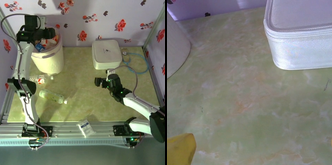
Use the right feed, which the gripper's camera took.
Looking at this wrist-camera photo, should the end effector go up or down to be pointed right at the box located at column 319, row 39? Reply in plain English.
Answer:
It has to go up to point at the box located at column 319, row 39.
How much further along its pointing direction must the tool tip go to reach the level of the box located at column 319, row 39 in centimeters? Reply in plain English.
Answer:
Something like 14.8 cm.
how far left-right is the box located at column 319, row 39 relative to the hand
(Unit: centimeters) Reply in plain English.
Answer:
That's 8.8 cm to the right.
